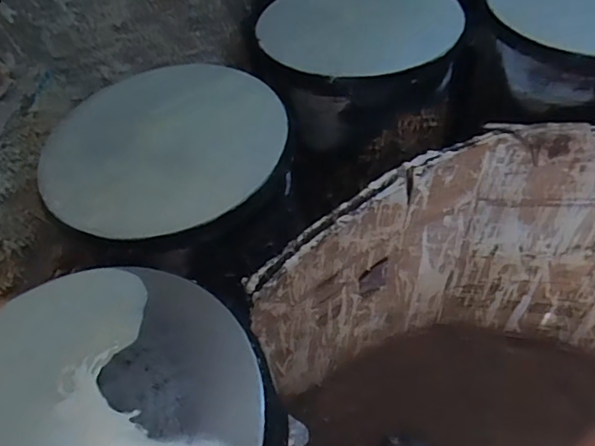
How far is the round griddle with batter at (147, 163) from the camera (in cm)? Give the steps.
Endpoints: (39, 192), (285, 111)
True size ~ 40.4 cm
Size in pixels = sqrt((285 - 39)**2 + (192 - 111)**2) = 259 px
Focal length ~ 500 px
Distance from the camera = focal length * true size / size in pixels = 500 * 40.4 / 259 = 78.0 cm
